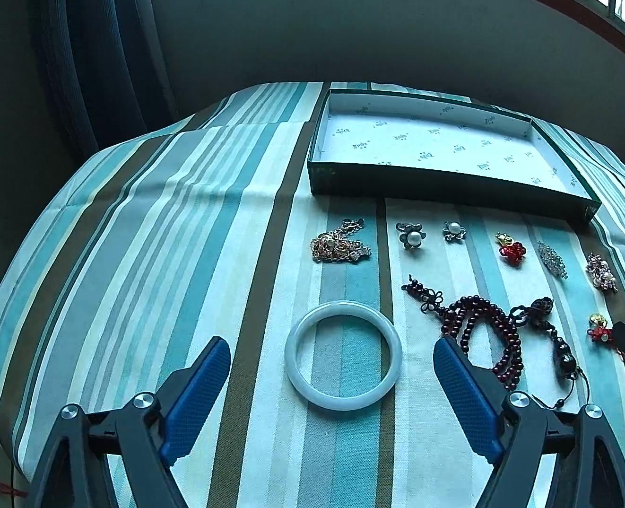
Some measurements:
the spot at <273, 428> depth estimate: 0.14 m
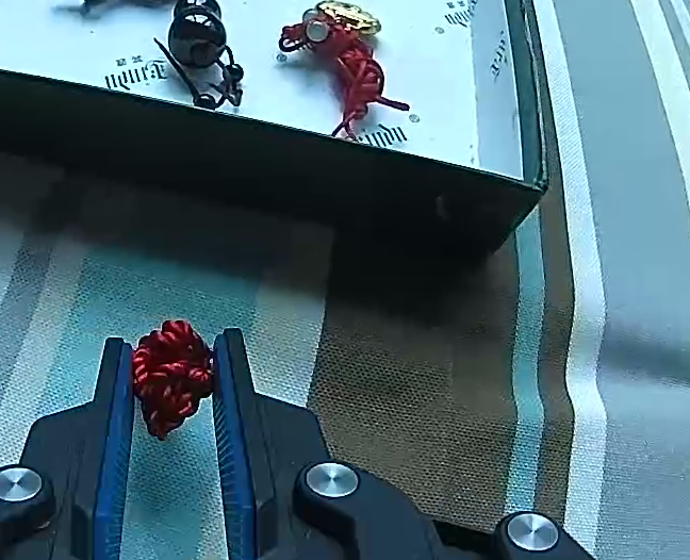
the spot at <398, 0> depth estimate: 0.21 m
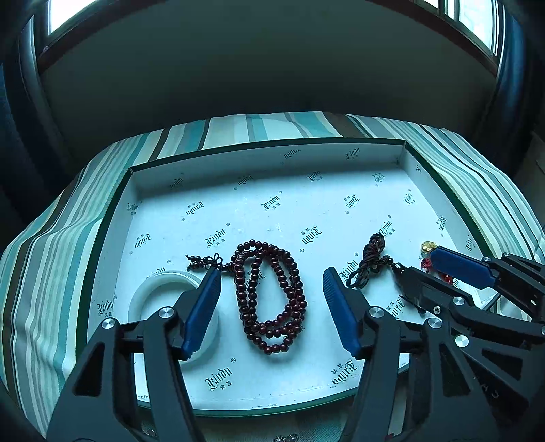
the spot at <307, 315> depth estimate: 0.13 m
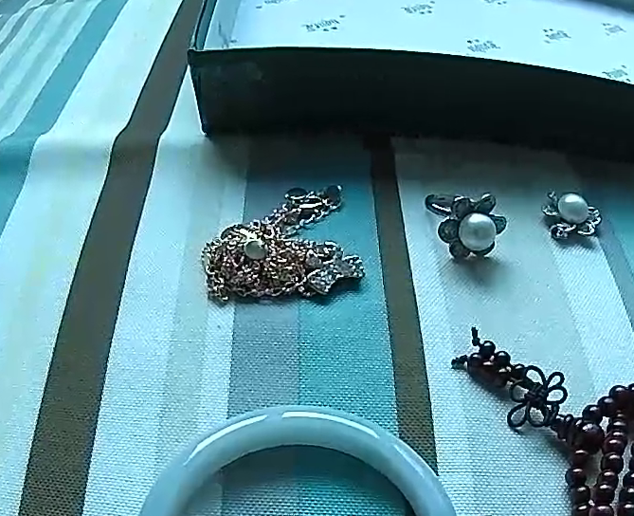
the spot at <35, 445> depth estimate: 0.13 m
